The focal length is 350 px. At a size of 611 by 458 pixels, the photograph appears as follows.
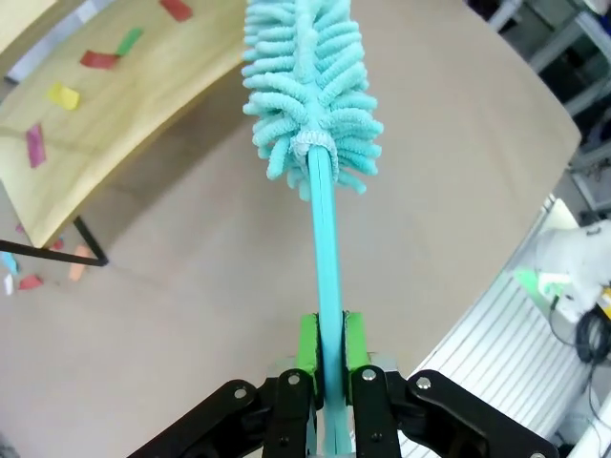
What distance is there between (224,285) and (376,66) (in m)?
0.401

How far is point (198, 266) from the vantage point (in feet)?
1.408

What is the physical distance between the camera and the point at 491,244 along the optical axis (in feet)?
1.569

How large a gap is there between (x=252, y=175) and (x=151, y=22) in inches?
9.32

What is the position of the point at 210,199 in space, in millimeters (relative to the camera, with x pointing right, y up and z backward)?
(-132, 46, -443)

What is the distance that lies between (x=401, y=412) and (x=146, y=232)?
16.46 inches

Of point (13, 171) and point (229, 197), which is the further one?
point (229, 197)

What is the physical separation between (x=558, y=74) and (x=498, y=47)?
1.375m

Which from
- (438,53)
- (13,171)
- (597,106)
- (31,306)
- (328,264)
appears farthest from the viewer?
(597,106)

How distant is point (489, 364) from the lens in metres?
0.597

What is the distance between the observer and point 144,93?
288 millimetres

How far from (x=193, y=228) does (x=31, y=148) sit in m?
0.231

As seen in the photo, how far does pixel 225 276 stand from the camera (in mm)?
432

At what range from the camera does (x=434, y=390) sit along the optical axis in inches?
3.65

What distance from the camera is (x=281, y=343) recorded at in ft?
1.405

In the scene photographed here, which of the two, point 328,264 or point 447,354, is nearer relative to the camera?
point 328,264

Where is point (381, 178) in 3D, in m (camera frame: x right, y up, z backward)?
(0.098, 0.078, -0.472)

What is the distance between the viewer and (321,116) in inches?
5.61

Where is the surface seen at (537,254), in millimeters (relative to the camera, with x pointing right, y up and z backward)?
(477, -40, -625)

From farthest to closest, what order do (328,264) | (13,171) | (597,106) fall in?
(597,106)
(13,171)
(328,264)

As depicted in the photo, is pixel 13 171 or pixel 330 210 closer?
pixel 330 210

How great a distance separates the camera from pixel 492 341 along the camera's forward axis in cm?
60.5

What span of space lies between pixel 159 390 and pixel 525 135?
70.7cm
